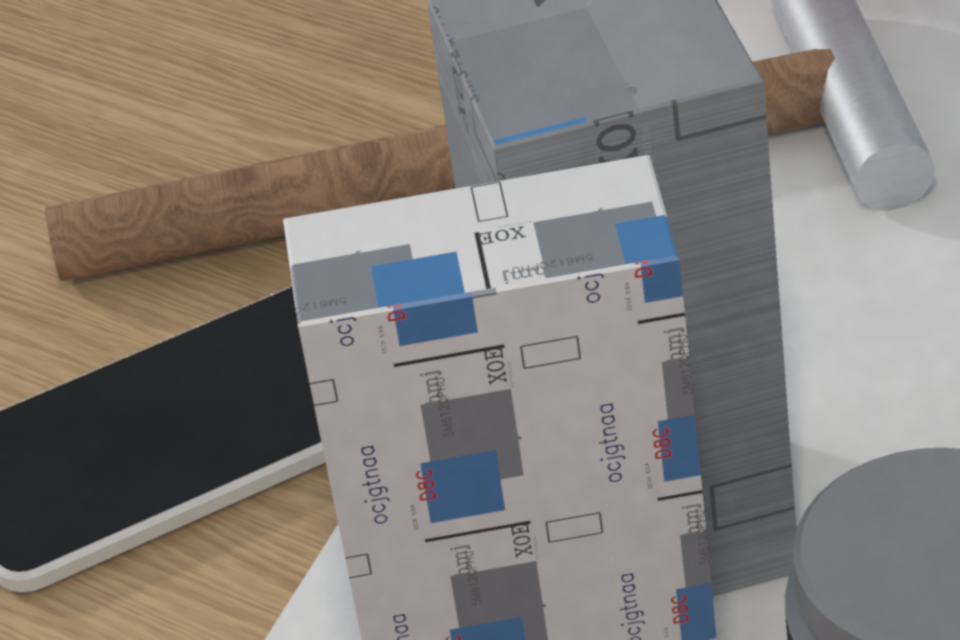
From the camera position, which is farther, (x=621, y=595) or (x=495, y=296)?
(x=621, y=595)

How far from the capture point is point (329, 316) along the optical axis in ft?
2.466

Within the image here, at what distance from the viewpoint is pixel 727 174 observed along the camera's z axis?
0.839 meters

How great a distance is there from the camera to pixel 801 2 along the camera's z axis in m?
1.108

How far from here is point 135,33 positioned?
3.886 feet

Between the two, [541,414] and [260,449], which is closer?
[541,414]

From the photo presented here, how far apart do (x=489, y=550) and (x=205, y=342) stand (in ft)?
0.822

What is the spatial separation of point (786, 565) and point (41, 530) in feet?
0.735

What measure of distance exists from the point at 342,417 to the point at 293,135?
0.368 metres

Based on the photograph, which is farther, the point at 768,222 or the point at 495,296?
the point at 768,222

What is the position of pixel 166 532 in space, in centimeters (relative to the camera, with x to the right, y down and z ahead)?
(-9.4, 6.4, 98.0)

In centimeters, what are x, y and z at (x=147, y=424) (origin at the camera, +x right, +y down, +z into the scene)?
(-10.3, 3.2, 100.8)

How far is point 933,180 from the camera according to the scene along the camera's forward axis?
106.6cm

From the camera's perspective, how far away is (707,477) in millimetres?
905

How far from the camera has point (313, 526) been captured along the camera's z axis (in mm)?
979

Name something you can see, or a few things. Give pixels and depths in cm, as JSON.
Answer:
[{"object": "phone", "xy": [154, 442], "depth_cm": 100.1}]

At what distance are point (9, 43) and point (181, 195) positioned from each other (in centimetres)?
15.6

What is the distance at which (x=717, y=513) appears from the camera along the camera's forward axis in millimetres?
915
